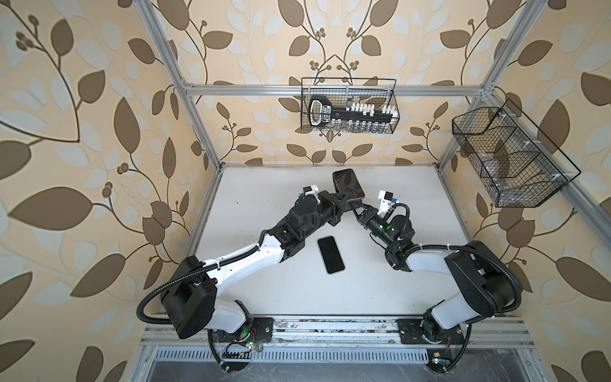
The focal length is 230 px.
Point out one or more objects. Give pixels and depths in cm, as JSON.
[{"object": "black tool in basket", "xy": [321, 113], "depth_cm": 85.3}, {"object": "phone in white case", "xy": [331, 256], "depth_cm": 90.1}]
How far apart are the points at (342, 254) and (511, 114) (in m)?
0.77
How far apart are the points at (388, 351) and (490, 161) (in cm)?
65.5
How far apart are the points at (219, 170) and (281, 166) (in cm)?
33.4
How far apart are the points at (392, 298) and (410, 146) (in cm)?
70.9
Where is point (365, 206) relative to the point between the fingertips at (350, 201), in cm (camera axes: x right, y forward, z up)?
4.7, -3.9, -1.5
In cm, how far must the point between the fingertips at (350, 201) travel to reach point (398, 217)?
19.1
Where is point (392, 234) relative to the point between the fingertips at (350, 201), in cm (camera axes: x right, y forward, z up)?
10.3, -14.5, -9.0
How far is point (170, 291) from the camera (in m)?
0.45
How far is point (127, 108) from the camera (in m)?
0.69
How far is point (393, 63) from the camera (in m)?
0.87
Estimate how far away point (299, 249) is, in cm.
61.6
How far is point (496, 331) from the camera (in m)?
0.76
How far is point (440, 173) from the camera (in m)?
1.23
